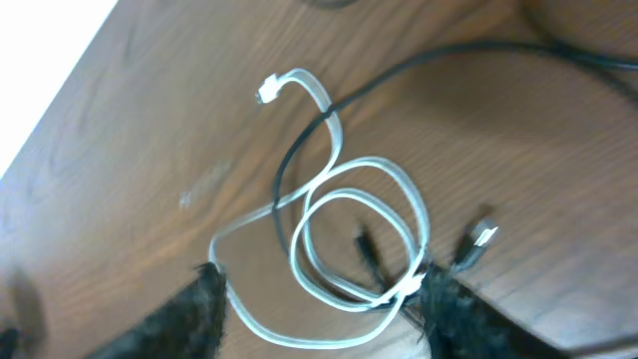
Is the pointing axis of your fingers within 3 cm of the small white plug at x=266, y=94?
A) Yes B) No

B

